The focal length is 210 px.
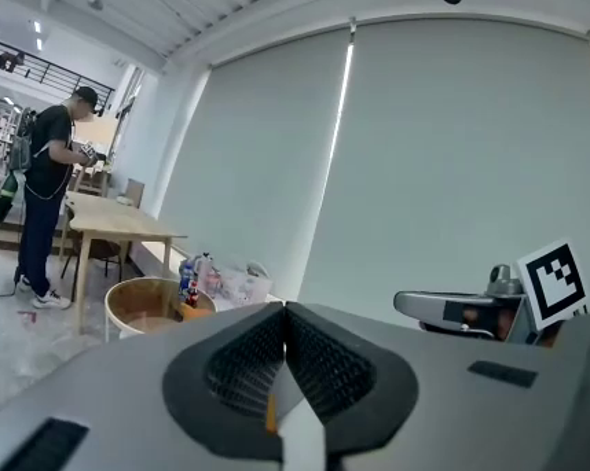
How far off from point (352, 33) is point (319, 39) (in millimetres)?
276

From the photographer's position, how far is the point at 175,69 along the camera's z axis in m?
1.938

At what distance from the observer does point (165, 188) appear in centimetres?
195.0

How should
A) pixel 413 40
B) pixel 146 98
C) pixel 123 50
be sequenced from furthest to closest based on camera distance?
pixel 146 98, pixel 123 50, pixel 413 40

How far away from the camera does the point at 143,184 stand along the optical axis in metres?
1.986

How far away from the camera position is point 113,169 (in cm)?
278.7

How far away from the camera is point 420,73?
2.851ft

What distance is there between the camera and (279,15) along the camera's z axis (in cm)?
111.4

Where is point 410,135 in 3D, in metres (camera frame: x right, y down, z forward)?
(0.616, -0.503, 0.934)

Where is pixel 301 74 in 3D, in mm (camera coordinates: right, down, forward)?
(67, -1177, 1248)

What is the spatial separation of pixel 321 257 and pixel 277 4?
6.440 ft

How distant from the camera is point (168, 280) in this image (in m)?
1.288

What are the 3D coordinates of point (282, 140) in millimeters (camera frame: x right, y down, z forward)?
(-81, -648, 1320)

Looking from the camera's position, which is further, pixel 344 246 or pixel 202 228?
pixel 202 228

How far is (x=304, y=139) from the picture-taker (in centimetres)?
124.3

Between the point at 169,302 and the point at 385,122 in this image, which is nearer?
the point at 385,122

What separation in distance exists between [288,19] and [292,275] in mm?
1969

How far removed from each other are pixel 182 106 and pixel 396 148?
2138 mm

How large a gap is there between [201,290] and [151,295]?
39.4 centimetres

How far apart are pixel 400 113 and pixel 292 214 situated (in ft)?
2.850

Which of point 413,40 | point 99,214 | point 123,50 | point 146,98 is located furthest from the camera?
point 146,98

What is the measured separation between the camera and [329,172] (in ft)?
3.802

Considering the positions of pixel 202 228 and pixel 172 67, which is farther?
pixel 172 67
